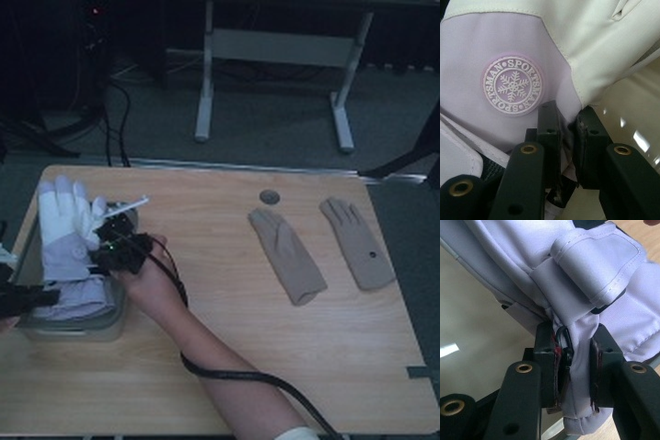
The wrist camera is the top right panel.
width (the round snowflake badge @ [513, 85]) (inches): 1.1
